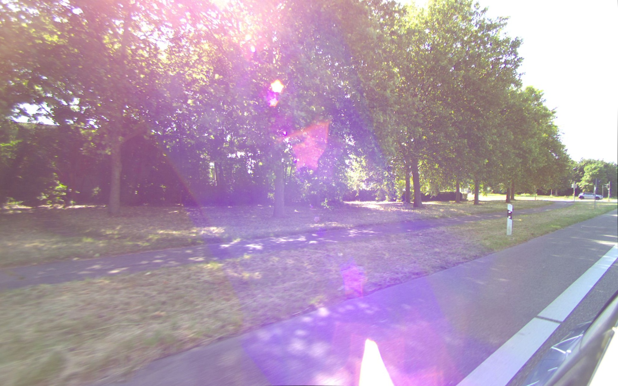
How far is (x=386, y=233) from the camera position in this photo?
10517mm

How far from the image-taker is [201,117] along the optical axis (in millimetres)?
11764

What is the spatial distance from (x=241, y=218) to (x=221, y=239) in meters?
7.35

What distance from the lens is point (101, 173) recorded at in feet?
74.7

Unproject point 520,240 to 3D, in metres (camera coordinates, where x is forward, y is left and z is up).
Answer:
(9.40, -6.34, -1.46)

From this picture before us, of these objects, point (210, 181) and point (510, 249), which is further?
point (210, 181)

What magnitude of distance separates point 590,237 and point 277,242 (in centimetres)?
1007

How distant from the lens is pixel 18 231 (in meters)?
11.7

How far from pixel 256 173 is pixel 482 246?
83.9 feet

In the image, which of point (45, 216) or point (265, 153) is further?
point (45, 216)

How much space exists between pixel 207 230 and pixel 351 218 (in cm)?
768

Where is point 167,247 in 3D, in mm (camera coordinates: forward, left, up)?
(8708, 3735, -1520)

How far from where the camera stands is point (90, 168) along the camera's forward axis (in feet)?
74.5

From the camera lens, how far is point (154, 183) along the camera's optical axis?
83.1 ft

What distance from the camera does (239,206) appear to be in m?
25.6

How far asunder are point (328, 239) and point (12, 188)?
2826 cm

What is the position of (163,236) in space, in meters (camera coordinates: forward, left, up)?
(10.60, 4.69, -1.51)

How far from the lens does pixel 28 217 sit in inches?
626

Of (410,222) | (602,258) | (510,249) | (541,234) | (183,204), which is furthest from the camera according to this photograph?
(183,204)

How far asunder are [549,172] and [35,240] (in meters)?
53.1

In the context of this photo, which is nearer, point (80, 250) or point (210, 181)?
point (80, 250)

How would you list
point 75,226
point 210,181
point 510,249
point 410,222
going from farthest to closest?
1. point 210,181
2. point 410,222
3. point 75,226
4. point 510,249

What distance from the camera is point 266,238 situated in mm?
10401
